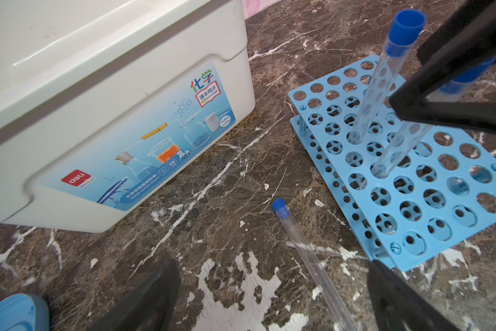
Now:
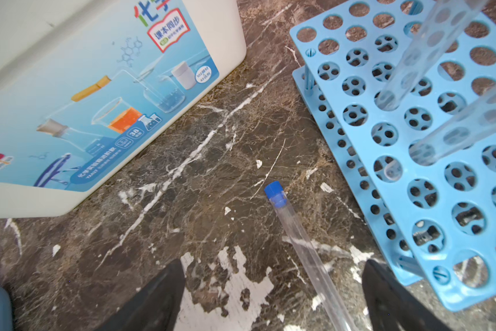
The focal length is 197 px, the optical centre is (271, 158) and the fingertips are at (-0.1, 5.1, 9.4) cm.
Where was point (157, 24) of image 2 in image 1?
[202, 90]
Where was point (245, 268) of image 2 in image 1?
[257, 268]
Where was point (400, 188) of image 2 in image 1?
[366, 193]
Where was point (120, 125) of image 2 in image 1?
[164, 157]
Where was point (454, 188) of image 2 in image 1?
[400, 192]
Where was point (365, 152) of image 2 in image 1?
[342, 172]
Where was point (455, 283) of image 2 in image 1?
[404, 252]
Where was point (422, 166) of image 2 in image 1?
[379, 179]
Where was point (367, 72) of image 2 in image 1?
[341, 120]
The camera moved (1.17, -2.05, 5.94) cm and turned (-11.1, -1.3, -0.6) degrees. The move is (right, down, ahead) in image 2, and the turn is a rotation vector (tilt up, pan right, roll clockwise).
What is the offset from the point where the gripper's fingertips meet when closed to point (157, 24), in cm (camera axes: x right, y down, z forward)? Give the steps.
Same point in image 1: (202, 90)
Lens distortion: small
Corrected for the turn = (202, 90) rotated by (11.1, 1.3, 0.6) degrees = (202, 44)
Parallax in x = 202 − 157 = 45 px
Pixels from centre = 202 − 271 = -69 px
Depth = (focal length × move right − pixels from centre × move ahead) ÷ parallax = (197 × 1.17 − (-69) × 5.94) ÷ 45 = (230.49 − (-409.86)) ÷ 45 = 640.35 ÷ 45 = 14.2 cm
Right of the camera ≈ -8.3 cm
Down from the camera ≈ -9.1 cm
From the fingertips = (right, down, depth) − fingertips = (-8.3, -9.1, 14.2) − (-0.1, 5.1, 9.4) = (-8.2, -14.2, 4.8) cm
Is that point where the fingertips would close? no
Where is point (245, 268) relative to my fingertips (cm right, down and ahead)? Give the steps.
Same point in image 1: (257, 268)
Lens distortion: small
Corrected for the turn = (257, 268) rotated by (11.1, 1.3, 0.6) degrees = (262, 222)
Parallax in y = 222 − 268 = -46 px
Pixels from centre = 222 − 158 = 64 px
Depth = (focal length × move down − pixels from centre × move ahead) ÷ parallax = (197 × (-2.05) − 64 × 5.94) ÷ (-46) = (-403.85 − 380.16) ÷ (-46) = -784.01 ÷ (-46) = 17.0 cm
Right of the camera ≈ -2.3 cm
Down from the camera ≈ 8.9 cm
From the fingertips = (right, down, depth) − fingertips = (-2.3, 8.9, 17.0) − (-0.1, 5.1, 9.4) = (-2.2, 3.8, 7.6) cm
Is that point where the fingertips would close? no
